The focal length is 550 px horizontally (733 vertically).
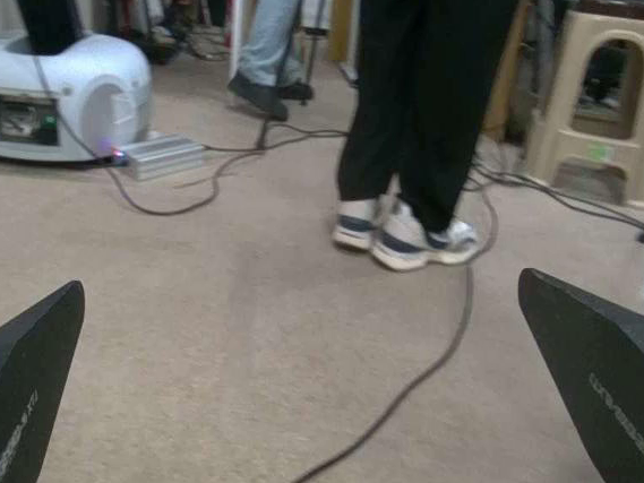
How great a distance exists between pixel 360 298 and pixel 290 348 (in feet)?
0.709

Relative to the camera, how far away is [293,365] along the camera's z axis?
34.74 inches

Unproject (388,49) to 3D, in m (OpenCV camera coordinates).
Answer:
(0.127, -0.283, 1.130)

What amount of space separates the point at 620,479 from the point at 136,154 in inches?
58.36

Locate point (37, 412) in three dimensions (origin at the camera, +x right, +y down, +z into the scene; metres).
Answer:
(-0.053, 0.024, 0.096)

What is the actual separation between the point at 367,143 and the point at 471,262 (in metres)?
0.319

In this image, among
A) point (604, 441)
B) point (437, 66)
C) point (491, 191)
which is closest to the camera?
point (604, 441)

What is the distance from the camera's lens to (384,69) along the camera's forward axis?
1148 millimetres

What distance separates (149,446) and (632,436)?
68.0 centimetres

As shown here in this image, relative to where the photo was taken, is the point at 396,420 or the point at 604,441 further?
the point at 396,420

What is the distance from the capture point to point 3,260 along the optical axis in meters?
0.995

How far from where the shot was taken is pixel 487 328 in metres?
1.064

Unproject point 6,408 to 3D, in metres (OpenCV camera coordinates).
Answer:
(-0.053, 0.021, 0.086)

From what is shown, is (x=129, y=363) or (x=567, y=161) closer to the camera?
(x=129, y=363)

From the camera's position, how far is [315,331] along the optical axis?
969 millimetres

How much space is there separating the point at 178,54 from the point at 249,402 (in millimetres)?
2291

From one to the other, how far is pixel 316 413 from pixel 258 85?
1.443 metres

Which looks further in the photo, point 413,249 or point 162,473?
point 413,249

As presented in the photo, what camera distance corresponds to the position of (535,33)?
2.199m

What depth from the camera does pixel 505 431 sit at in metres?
0.839

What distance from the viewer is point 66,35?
1438 millimetres

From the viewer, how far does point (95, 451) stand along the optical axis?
66.5 centimetres

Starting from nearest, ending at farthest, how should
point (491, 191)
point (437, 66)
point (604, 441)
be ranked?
point (604, 441)
point (437, 66)
point (491, 191)
